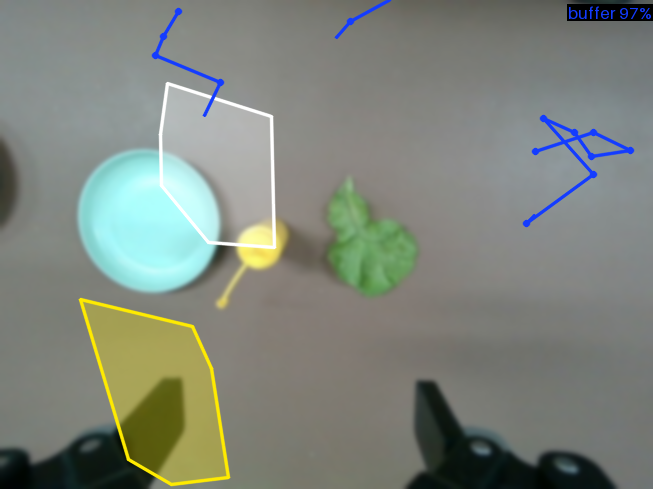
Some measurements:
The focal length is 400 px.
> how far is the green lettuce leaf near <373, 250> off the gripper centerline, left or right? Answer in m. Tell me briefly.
Around 0.077m right.
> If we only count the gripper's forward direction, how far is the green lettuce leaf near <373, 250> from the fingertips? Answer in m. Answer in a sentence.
The green lettuce leaf near <373, 250> is 0.400m ahead.
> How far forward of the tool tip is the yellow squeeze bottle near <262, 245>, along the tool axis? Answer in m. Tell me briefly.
About 0.262m.
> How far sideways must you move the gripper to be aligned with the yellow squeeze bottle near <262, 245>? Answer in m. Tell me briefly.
Maybe 0.057m left.
